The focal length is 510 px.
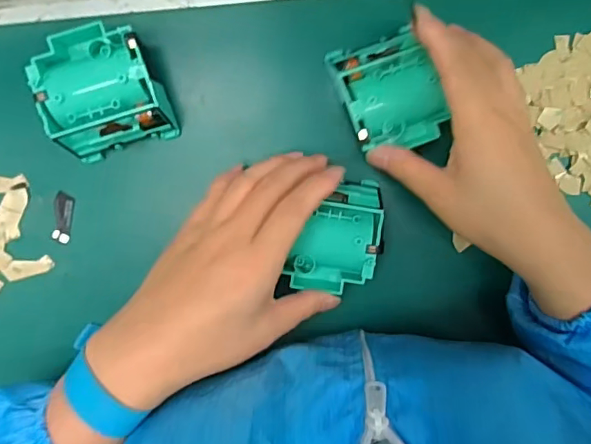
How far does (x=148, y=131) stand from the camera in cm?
36.2

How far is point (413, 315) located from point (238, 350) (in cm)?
16.0

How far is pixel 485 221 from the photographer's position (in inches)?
11.48

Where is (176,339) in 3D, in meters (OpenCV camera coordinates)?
(-0.064, 0.064, 0.287)

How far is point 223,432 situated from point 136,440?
5.2 cm

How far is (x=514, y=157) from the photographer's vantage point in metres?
0.278

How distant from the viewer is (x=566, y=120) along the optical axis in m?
0.359

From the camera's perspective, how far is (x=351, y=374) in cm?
27.3

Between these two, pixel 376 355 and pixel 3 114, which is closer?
pixel 376 355

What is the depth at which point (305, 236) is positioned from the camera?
1.138ft

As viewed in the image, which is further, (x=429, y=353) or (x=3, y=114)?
(x=3, y=114)

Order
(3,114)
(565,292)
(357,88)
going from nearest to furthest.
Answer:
1. (565,292)
2. (357,88)
3. (3,114)

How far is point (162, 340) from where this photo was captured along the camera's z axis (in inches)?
11.35

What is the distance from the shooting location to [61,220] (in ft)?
1.263

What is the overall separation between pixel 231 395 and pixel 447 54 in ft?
0.757

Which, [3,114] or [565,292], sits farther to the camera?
[3,114]

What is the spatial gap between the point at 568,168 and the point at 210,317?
0.284 meters

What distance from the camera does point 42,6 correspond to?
1.203 feet

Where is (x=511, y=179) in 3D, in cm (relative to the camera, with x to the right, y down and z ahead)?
(12.5, -2.5, 27.9)

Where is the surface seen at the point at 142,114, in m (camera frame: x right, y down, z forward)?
(-0.100, -0.073, 0.343)

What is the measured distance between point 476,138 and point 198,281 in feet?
0.591

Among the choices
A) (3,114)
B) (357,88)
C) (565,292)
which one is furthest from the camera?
(3,114)

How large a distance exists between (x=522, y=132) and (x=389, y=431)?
0.589 feet
